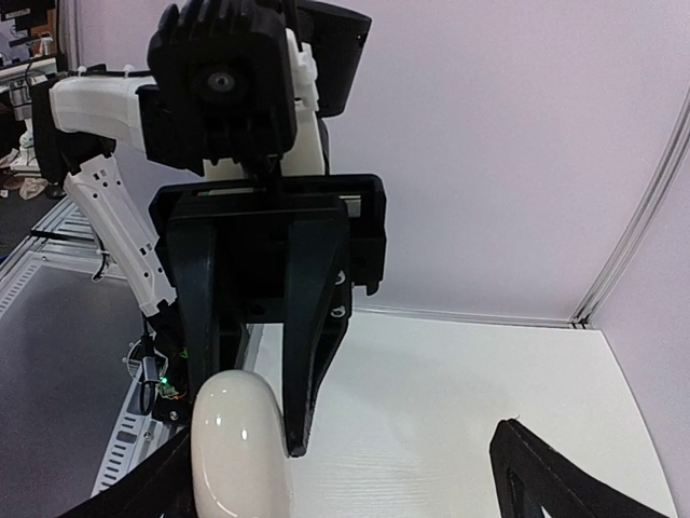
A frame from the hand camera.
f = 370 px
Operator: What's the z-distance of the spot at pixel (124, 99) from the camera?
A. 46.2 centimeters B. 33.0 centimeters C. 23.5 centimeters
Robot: C. 23.5 centimeters
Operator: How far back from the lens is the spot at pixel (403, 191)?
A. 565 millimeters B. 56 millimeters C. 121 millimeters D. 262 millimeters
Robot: A. 565 millimeters
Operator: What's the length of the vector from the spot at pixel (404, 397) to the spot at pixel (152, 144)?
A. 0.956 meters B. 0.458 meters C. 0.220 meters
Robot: B. 0.458 meters
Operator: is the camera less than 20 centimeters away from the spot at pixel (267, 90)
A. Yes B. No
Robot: A. Yes
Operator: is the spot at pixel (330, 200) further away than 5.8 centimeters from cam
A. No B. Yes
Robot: B. Yes
